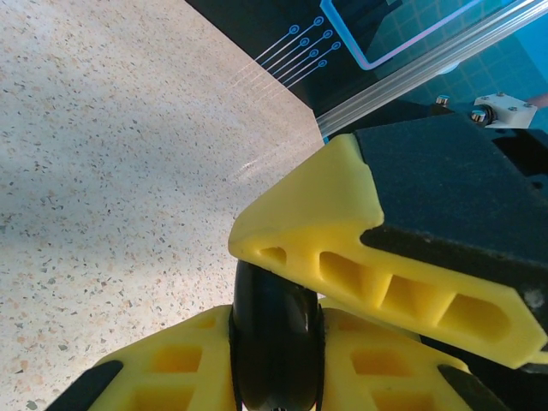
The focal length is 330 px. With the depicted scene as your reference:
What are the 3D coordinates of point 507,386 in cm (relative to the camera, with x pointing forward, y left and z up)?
(9.5, -6.7, -5.2)

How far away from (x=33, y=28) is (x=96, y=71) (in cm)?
4.6

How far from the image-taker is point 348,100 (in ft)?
2.536

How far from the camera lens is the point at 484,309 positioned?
0.204ft

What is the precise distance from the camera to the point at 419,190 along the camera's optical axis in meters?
0.063

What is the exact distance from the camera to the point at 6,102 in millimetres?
198

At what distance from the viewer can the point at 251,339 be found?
70mm

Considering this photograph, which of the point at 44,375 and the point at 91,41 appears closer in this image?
the point at 44,375

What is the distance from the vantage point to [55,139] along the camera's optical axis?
214 mm

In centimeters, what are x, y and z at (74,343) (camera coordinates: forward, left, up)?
(17.5, 10.6, -7.4)

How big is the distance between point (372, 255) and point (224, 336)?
3.6cm

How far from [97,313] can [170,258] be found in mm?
70

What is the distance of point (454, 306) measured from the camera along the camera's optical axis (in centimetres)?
6.5

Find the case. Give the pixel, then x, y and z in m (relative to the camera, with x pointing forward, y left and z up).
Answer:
(276, 343), at (0.069, 0.000, -0.029)

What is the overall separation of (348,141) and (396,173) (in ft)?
0.055

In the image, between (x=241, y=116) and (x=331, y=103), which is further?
(x=331, y=103)

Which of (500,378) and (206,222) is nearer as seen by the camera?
(500,378)

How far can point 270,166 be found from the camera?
0.465 m
